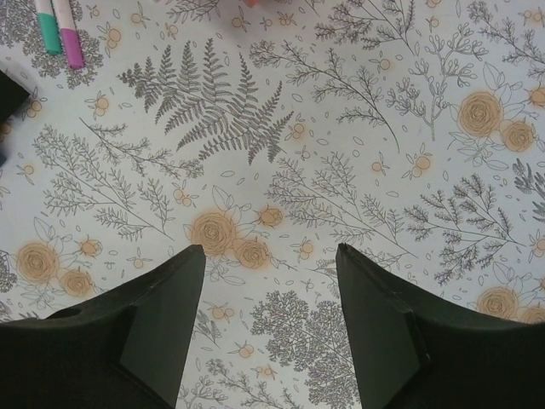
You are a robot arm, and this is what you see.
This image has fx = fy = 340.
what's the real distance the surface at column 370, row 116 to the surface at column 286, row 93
0.08m
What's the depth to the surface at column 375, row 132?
0.30m
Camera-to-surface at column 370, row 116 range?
0.30m
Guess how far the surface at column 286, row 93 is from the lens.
0.30m
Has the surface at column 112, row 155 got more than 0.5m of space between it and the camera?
nope
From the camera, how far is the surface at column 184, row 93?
0.30m
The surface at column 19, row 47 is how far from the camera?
0.29m
